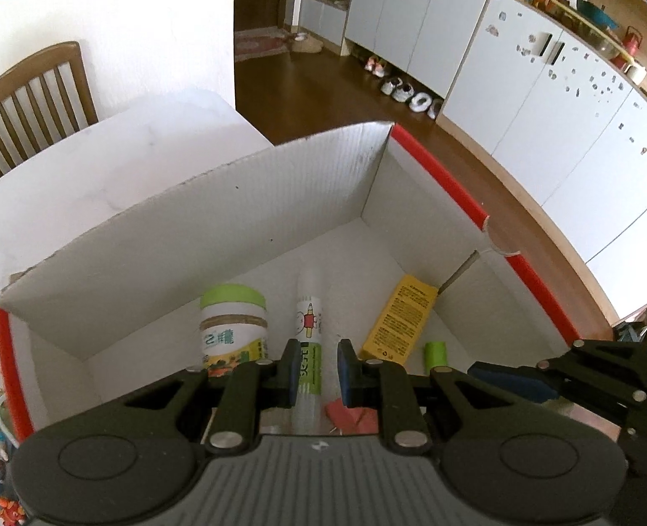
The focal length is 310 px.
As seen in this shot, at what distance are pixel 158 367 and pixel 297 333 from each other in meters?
0.11

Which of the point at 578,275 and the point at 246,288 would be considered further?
the point at 578,275

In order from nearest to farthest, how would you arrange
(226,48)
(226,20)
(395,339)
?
1. (395,339)
2. (226,20)
3. (226,48)

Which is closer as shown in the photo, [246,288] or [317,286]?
[246,288]

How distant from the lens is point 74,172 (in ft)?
0.93

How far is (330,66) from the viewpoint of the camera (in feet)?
6.49

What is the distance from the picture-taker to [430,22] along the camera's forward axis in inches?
52.70

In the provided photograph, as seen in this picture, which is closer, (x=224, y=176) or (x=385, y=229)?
(x=224, y=176)

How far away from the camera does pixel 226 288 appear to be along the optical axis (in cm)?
19.8

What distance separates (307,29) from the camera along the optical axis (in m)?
2.19

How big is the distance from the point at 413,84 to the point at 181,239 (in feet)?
6.79

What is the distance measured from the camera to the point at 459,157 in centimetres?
160.4

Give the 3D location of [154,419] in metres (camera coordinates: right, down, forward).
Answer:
(-0.040, 0.037, 0.060)

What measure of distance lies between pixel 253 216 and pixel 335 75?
213.0 centimetres

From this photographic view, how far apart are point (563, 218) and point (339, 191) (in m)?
1.65

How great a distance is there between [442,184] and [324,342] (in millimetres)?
141

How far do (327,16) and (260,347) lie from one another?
8.661 ft

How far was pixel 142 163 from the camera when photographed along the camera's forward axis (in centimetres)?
30.1

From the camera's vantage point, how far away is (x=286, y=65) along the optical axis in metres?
1.91

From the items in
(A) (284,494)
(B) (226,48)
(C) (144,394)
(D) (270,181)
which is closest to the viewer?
(A) (284,494)

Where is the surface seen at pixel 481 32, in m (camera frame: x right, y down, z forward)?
(0.814, -1.188, 1.140)

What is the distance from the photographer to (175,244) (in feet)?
0.57

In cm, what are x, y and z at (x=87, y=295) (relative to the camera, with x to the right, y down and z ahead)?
(-14.6, 1.9, 15.4)
